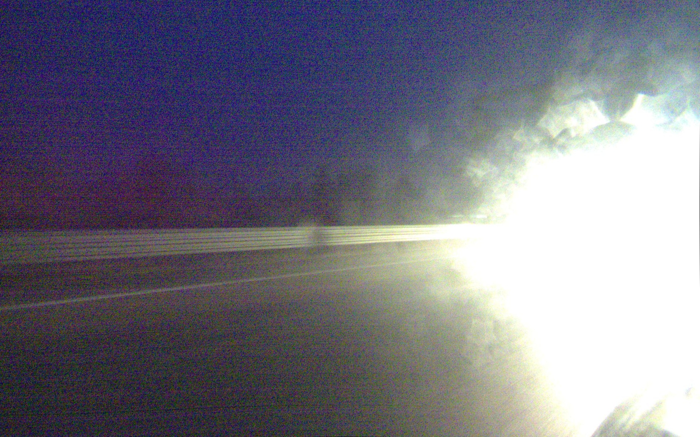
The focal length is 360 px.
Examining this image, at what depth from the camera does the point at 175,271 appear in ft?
33.5

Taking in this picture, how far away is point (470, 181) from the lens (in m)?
24.7

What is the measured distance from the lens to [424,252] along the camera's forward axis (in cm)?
1478

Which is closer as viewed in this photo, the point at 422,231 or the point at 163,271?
the point at 163,271

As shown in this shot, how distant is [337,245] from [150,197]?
6651 cm

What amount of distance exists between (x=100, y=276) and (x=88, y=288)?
463 mm

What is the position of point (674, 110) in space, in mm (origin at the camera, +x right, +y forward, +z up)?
(15508, 17068, 4719)

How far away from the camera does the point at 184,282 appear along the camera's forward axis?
10572mm

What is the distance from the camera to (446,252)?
14.8 metres

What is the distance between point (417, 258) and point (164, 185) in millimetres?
71364

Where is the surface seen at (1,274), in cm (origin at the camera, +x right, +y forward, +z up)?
(-766, 806, -130)

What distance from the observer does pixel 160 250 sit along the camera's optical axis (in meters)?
10.4

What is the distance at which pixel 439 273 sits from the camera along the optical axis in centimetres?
942

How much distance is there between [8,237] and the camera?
832 cm

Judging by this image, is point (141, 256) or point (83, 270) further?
point (141, 256)

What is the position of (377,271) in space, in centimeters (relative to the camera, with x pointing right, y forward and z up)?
(87, 976, -147)

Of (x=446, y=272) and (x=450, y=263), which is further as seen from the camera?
(x=450, y=263)

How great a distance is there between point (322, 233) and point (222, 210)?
58.6 m

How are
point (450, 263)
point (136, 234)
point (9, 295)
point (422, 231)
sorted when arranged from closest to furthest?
point (9, 295), point (136, 234), point (450, 263), point (422, 231)

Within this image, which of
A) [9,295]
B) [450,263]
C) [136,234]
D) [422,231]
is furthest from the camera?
[422,231]

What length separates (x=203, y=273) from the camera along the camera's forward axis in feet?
35.8

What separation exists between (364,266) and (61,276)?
7.56m

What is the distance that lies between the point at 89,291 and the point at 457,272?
9.49 meters
